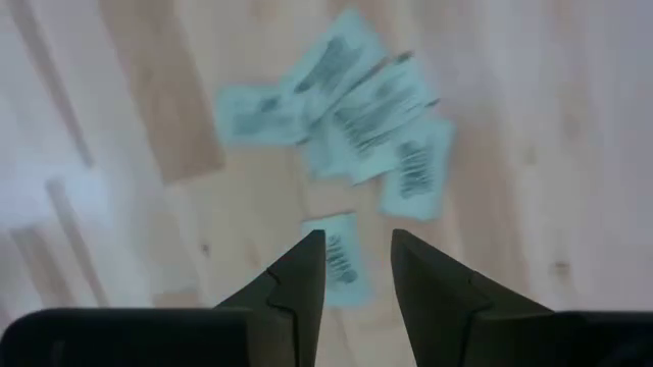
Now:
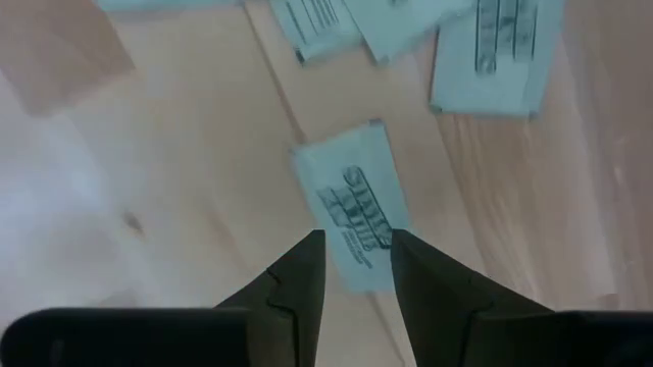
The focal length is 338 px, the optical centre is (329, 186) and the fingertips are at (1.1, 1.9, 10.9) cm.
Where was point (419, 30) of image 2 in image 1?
[374, 173]
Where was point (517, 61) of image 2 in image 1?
[423, 194]
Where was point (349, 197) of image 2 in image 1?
[331, 249]
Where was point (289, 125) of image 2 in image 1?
[302, 209]
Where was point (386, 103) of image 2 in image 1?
[355, 206]
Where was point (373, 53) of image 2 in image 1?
[353, 180]
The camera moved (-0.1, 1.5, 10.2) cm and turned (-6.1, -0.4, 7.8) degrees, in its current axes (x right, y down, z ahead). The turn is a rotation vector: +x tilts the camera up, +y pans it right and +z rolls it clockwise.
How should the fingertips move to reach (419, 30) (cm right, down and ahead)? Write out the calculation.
Match in image 1: (374, 173)
Lens distortion: small
Corrected for the turn = (374, 173) rotated by (6.1, 0.4, -7.8) degrees = (372, 131)
Disparity in y = 131 - 30 = 101 px
Pixels from centre = 131 - 186 = -55 px
Depth = (focal length × move down - pixels from centre × move ahead) / disparity = (338 × 1.5 - (-55) × 10.2) / 101 = (507 - (-561)) / 101 = 1068 / 101 = 10.6 cm
Right of the camera = (x - centre x) × depth / focal length = (419 - 329) × 10.6 / 338 = 2.8 cm
Down from the camera = (y - centre y) × depth / focal length = (30 - 186) × 10.6 / 338 = -4.9 cm
Offset = (right, down, depth) - fingertips = (2.8, -4.9, 10.6) - (1.1, 1.9, 10.9) = (1.7, -6.8, -0.3) cm
Would the fingertips close on that exact spot? no
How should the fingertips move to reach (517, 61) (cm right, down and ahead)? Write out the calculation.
Match in image 1: (423, 194)
Lens distortion: small
Corrected for the turn = (423, 194) rotated by (6.1, 0.4, -7.8) degrees = (424, 145)
Disparity in x = 424 - 517 = -93 px
Pixels from centre = 424 - 329 = 95 px
Depth = (focal length × move right - pixels from centre × move ahead) / disparity = (338 × (-0.1) - 95 × 10.2) / (-93) = (-33.8 - 969) / (-93) = -1002.8 / (-93) = 10.8 cm
Right of the camera = (x - centre x) × depth / focal length = (517 - 329) × 10.8 / 338 = 6.0 cm
Down from the camera = (y - centre y) × depth / focal length = (61 - 186) × 10.8 / 338 = -4.0 cm
Offset = (right, down, depth) - fingertips = (6.0, -4.0, 10.8) - (1.1, 1.9, 10.9) = (4.9, -5.9, -0.1) cm
Would the fingertips close on that exact spot? no
